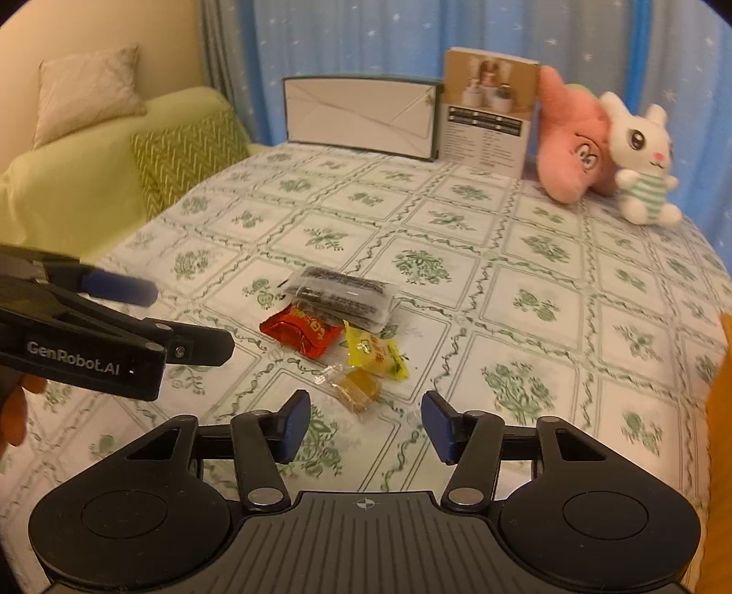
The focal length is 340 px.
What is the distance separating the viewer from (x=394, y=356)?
0.21 meters

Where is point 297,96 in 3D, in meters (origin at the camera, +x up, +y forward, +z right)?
(0.375, 0.490, -0.115)

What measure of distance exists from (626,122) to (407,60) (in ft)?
1.93

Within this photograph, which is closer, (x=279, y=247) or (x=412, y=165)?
(x=279, y=247)

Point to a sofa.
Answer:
[69, 183]

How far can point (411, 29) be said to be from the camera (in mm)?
615

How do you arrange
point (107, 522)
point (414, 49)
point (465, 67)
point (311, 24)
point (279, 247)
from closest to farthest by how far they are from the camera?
point (107, 522) → point (279, 247) → point (465, 67) → point (414, 49) → point (311, 24)

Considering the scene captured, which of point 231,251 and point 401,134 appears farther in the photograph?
point 401,134

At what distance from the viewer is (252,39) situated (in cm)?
94.0

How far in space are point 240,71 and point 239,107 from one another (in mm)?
166

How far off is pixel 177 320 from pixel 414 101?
421 mm

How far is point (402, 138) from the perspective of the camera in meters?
0.47

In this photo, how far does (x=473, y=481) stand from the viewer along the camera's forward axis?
62 mm

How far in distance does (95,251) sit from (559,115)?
1.30 m

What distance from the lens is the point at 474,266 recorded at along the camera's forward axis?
28.7cm

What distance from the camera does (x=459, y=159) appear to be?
0.47m

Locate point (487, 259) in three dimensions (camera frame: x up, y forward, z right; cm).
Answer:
(5.2, 29.2, 11.0)

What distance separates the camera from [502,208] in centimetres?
36.4
